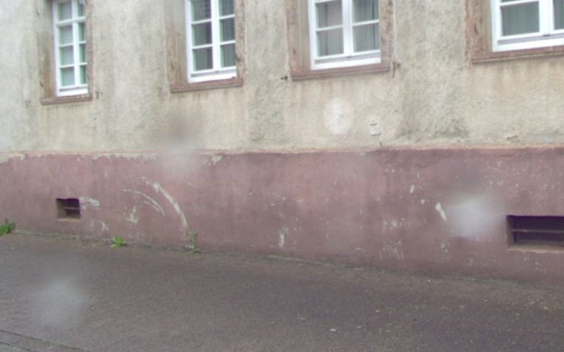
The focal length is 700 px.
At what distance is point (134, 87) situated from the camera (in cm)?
931

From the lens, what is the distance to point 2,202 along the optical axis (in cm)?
1142

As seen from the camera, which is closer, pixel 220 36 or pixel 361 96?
pixel 361 96

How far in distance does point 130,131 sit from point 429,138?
443cm

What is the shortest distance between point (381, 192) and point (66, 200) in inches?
207

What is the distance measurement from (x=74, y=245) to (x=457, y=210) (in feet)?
19.1

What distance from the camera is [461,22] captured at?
6.23m

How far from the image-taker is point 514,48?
5.89 m

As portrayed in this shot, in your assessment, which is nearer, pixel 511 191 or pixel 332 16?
pixel 511 191

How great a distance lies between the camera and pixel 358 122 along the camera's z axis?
278 inches

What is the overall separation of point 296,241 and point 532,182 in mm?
2763

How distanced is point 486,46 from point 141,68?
4.74 m

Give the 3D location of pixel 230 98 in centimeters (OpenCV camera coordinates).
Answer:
(-57, -88, 815)

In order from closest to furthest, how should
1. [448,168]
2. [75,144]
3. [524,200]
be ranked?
[524,200], [448,168], [75,144]

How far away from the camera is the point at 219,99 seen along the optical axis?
27.2 feet

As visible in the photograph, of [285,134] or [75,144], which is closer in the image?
[285,134]

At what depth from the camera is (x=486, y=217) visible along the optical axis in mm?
6139

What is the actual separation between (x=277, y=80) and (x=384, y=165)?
1660mm

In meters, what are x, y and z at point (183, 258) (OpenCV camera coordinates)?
(-1.16, 0.95, 8.56)

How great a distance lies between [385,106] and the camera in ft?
22.3

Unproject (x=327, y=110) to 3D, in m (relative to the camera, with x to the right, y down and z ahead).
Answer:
(0.48, -0.67, 7.25)

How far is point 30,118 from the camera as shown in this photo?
1091 centimetres

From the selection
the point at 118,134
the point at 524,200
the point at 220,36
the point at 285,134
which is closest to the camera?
the point at 524,200
